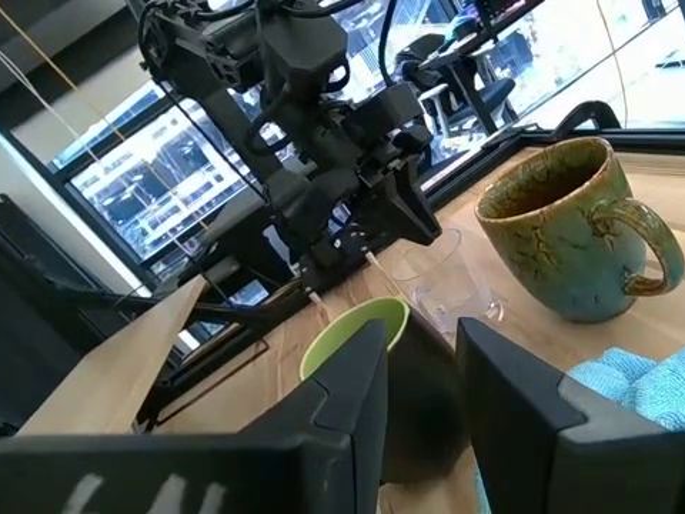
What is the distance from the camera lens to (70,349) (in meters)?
0.671

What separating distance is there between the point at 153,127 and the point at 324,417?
367.8 centimetres

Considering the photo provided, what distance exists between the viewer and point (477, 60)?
3.094m

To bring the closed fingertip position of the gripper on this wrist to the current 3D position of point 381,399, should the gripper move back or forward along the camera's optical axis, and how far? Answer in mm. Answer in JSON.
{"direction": "back", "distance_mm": 22}

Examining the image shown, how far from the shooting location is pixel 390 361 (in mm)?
270

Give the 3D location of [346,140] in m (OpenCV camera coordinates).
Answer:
(0.004, -0.102, 0.409)

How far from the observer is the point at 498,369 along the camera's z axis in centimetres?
7.6

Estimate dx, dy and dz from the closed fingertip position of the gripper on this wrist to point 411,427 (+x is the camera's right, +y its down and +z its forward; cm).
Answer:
(2.2, 8.4, 16.9)

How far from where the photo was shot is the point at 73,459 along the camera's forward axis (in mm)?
36

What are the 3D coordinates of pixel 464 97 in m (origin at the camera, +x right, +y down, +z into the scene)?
(0.859, -1.116, 3.188)

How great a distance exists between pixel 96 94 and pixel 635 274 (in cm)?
366.0

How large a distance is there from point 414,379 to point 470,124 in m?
3.264

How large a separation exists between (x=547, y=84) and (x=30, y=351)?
149.99 inches

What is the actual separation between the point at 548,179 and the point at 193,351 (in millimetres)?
654

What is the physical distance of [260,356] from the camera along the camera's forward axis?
687mm

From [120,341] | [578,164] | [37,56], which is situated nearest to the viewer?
[578,164]

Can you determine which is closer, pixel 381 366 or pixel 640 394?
pixel 381 366

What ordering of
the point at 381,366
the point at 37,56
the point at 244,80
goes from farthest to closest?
the point at 37,56 → the point at 244,80 → the point at 381,366

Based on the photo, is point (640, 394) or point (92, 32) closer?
point (640, 394)

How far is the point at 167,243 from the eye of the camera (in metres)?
3.557

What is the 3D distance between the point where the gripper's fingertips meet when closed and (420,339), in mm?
182

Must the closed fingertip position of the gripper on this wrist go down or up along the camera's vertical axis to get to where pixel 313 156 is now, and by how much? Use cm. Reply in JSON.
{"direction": "up", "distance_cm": 10.9}

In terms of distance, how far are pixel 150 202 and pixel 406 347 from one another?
353.6 centimetres

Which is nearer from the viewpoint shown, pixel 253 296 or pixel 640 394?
pixel 640 394

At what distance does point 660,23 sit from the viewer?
336.7 centimetres

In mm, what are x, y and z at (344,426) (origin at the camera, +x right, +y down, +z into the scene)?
(0, 22, 59)

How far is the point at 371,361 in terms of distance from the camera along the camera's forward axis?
0.263 feet
